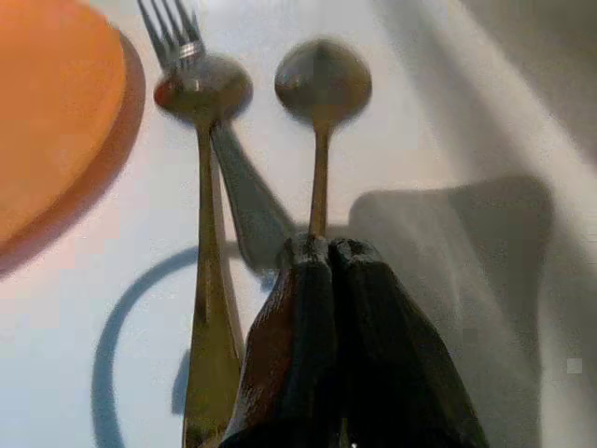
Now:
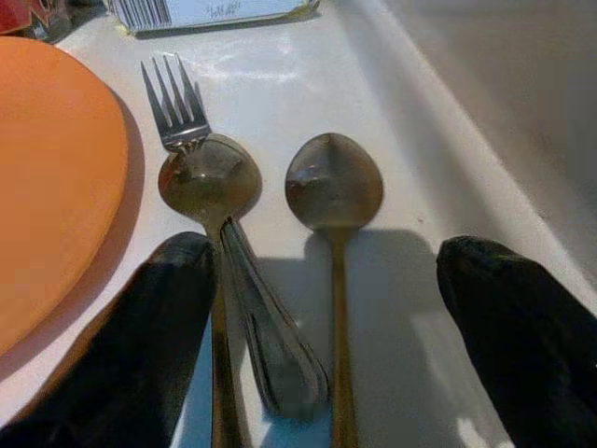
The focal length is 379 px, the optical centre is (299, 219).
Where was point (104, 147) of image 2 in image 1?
[105, 71]
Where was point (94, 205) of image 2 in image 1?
[97, 116]
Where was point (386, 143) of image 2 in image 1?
[375, 42]
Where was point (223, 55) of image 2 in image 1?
out of view
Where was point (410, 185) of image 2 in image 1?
[396, 75]
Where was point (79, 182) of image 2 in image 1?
[84, 101]
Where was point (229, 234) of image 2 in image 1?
[219, 133]
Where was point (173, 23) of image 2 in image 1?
out of view
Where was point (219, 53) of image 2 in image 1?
out of view
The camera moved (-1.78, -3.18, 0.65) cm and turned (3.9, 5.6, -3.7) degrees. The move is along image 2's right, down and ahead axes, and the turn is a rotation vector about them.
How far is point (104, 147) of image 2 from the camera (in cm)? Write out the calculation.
Match in image 1: (105, 71)
Lens distortion: small
Without the rotation = (105, 71) rotated by (-3.9, -5.6, 3.7) degrees = (71, 79)
Parallax in y = 79 - 147 = -68 px
Pixels from centre = 79 - 219 = -140 px
Depth = (focal length × move down - pixels from centre × move ahead) / parallax = (379 × (-3.18) - (-140) × 0.65) / (-68) = (-1205.22 - (-91)) / (-68) = -1114.22 / (-68) = 16.4 cm
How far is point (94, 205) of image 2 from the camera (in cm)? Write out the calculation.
Match in image 1: (97, 116)
Lens distortion: small
Without the rotation = (97, 116) rotated by (-3.9, -5.6, 3.7) degrees = (58, 124)
Parallax in y = 124 - 205 = -81 px
Pixels from centre = 124 - 219 = -95 px
Depth = (focal length × move down - pixels from centre × move ahead) / parallax = (379 × (-3.18) - (-95) × 0.65) / (-81) = (-1205.22 - (-61.75)) / (-81) = -1143.47 / (-81) = 14.1 cm
